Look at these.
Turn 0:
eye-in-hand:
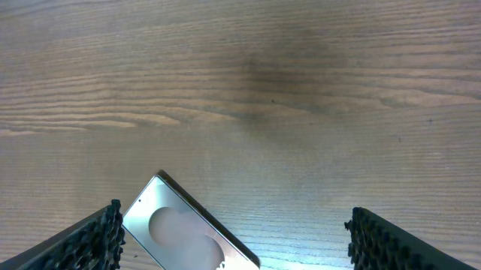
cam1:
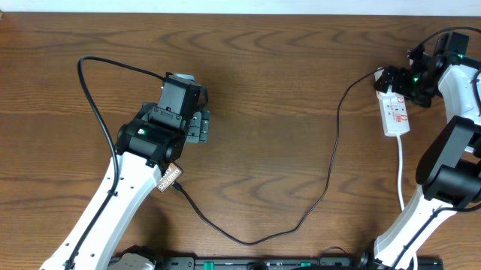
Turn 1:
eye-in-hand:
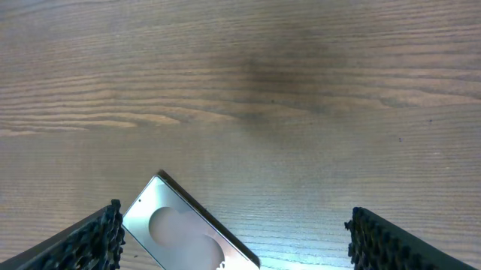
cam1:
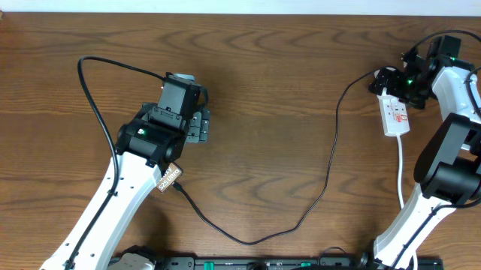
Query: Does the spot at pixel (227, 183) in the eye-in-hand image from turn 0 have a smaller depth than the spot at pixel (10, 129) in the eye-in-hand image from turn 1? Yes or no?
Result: yes
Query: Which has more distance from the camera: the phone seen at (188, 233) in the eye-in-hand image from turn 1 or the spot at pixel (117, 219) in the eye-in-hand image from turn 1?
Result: the phone seen at (188, 233) in the eye-in-hand image from turn 1
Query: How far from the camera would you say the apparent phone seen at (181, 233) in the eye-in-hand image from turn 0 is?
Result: ~11.1 in
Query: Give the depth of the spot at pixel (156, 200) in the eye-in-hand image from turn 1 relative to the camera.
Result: ~11.4 in
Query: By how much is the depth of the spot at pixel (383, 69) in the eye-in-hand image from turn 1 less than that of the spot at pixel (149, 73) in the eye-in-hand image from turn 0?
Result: 2.0 in
